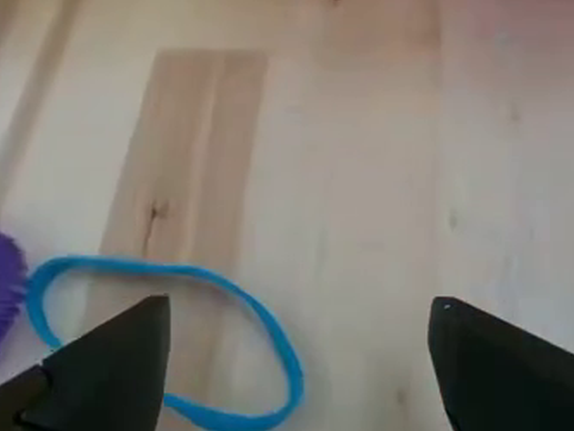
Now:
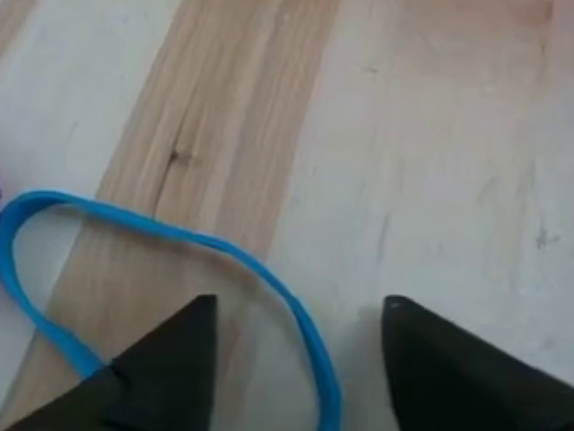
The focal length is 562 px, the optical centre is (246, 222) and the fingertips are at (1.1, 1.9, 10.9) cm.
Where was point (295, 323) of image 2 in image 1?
[262, 320]
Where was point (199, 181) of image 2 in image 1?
[175, 226]
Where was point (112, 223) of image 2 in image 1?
[113, 270]
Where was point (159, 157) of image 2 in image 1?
[143, 214]
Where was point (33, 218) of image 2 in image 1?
[57, 277]
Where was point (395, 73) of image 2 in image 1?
[318, 110]
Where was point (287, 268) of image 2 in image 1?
[250, 279]
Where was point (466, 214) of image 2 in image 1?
[388, 212]
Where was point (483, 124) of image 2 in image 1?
[394, 137]
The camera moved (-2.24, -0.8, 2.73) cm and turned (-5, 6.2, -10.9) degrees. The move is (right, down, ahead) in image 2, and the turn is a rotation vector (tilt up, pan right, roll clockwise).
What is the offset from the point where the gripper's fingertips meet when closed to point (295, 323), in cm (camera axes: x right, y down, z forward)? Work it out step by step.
Same point in image 1: (262, 320)
Lens distortion: small
Corrected for the turn = (262, 320) rotated by (5, -6.2, 10.9) degrees = (187, 266)
Disparity in x = 187 - 295 = -108 px
Pixels from centre = 187 - 246 = -59 px
Depth = (focal length × move right - pixels from centre × move ahead) / disparity = (562 × (-2.24) - (-59) × 2.73) / (-108) = (-1258.88 - (-161.07)) / (-108) = -1097.81 / (-108) = 10.2 cm
Right of the camera = (x - centre x) × depth / focal length = (295 - 246) × 10.2 / 562 = 0.9 cm
Down from the camera = (y - centre y) × depth / focal length = (323 - 222) × 10.2 / 562 = 1.8 cm
From the fingertips = (right, down, depth) - fingertips = (0.9, 1.8, 10.2) - (1.1, 1.9, 10.9) = (-0.2, -0.1, -0.7) cm
Between the fingers? yes
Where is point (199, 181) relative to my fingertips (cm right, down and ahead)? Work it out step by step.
Same point in image 1: (175, 226)
Lens distortion: small
Corrected for the turn = (175, 226) rotated by (5, -6.2, 10.9) degrees = (117, 157)
Disparity in x = 117 - 199 = -82 px
Pixels from centre = 117 - 246 = -129 px
Depth = (focal length × move right - pixels from centre × move ahead) / disparity = (562 × (-2.24) - (-129) × 2.73) / (-82) = (-1258.88 - (-352.17)) / (-82) = -906.71 / (-82) = 11.1 cm
Right of the camera = (x - centre x) × depth / focal length = (199 - 246) × 11.1 / 562 = -0.9 cm
Down from the camera = (y - centre y) × depth / focal length = (181 - 222) × 11.1 / 562 = -0.8 cm
From the fingertips = (right, down, depth) - fingertips = (-0.9, -0.8, 11.1) - (1.1, 1.9, 10.9) = (-2.0, -2.7, 0.2) cm
Between the fingers? no
